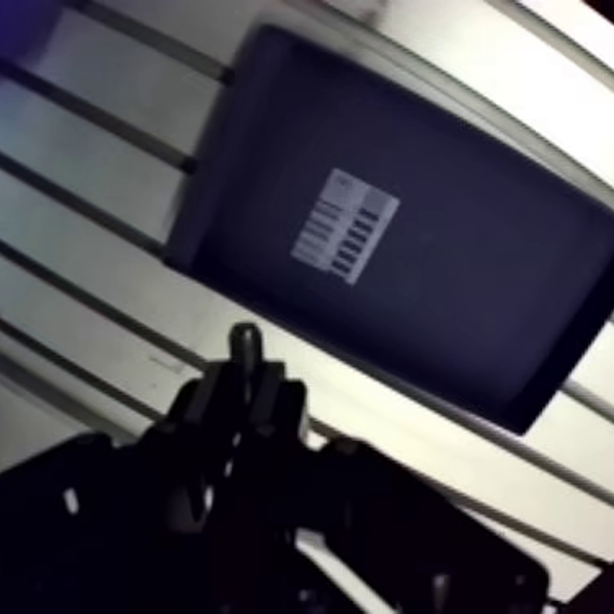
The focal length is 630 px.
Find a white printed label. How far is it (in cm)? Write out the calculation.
Location: (351, 211)
Opposite edges: (322, 270), (367, 183)
Apparent size = sqrt((367 - 322)^2 + (270 - 183)^2) = 98 px
Physical size: about 4.9 cm
Depth = focal length * physical size / apparent size = 630 * 4.9 / 98 = 31.5 cm
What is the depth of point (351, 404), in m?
0.357
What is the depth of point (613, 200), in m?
0.305
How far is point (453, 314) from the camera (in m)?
0.323
